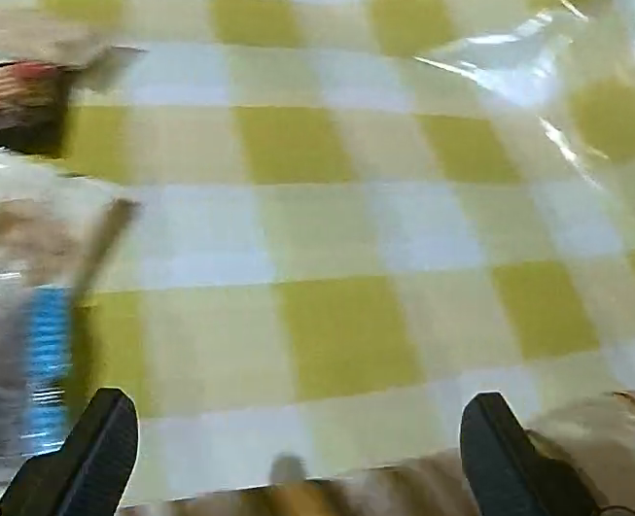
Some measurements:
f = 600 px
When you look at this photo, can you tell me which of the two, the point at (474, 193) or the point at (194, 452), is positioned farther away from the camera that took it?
The point at (474, 193)
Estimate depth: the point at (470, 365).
26.1 cm
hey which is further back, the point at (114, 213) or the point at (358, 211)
The point at (358, 211)
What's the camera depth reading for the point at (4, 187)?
24.4 cm
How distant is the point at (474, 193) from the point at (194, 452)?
20.7 cm
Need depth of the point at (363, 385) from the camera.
24.2 cm
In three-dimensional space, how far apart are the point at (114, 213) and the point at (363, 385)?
13.0 cm
